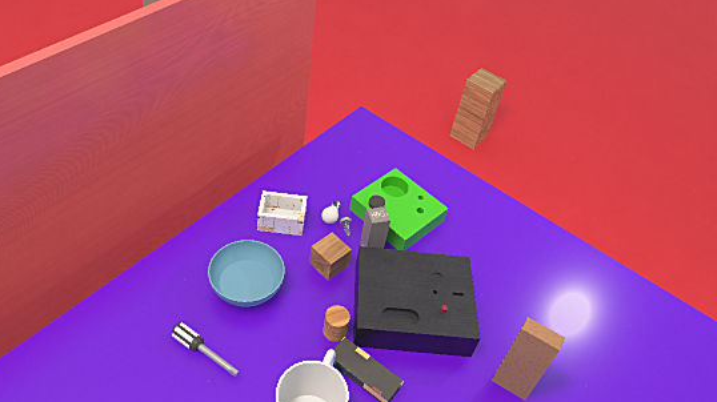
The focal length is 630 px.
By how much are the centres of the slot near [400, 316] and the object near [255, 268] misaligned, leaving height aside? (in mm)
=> 235 millimetres
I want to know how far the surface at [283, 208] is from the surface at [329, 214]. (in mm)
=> 83 millimetres
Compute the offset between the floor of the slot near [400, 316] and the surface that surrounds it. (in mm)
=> 7 millimetres
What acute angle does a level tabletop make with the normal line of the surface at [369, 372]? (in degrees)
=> 90 deg
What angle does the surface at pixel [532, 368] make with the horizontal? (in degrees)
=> 90 deg
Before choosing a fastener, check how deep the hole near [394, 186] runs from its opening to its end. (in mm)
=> 24 millimetres
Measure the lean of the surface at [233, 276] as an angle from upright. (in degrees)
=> 90 deg
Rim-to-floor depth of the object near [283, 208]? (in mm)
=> 33 millimetres
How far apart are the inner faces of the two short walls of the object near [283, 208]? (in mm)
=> 62 millimetres
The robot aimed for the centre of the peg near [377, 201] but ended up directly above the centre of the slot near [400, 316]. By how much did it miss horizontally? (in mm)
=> 227 millimetres
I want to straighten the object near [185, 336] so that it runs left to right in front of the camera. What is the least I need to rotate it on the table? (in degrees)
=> 34 deg
